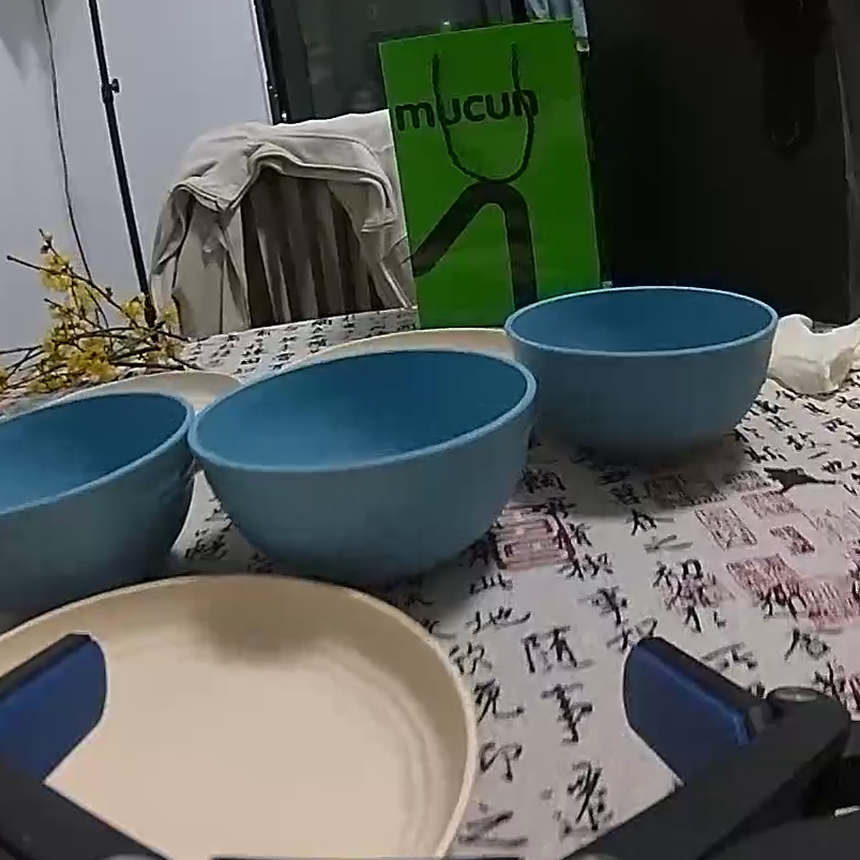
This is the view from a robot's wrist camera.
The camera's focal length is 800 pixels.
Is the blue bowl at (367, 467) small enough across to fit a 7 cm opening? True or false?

false

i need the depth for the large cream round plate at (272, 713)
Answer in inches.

Seen from the camera, the large cream round plate at (272, 713) lies at a depth of 10.7 in.

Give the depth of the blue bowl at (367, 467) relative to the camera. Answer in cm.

The depth of the blue bowl at (367, 467) is 27.8 cm.

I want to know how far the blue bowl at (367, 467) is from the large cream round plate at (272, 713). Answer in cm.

From the blue bowl at (367, 467) to the large cream round plate at (272, 713) it is 9.4 cm.

